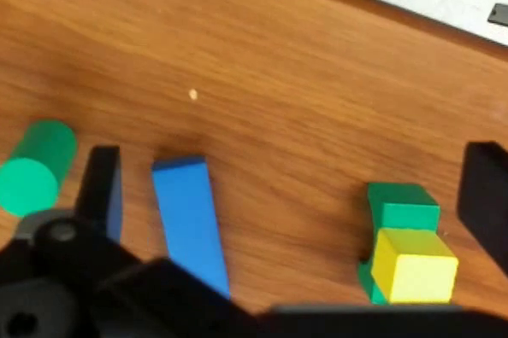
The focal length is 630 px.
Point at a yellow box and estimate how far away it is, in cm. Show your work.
Pixel: (414, 267)
Edges: (371, 266), (457, 266)
Apparent size = 457 − 371 = 86 px
Real size ≈ 4.3 cm
Distance = focal length × real size / apparent size = 630 × 4.3 / 86 = 31.5 cm
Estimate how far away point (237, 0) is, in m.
0.330
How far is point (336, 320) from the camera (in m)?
0.094
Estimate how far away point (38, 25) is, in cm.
33.5
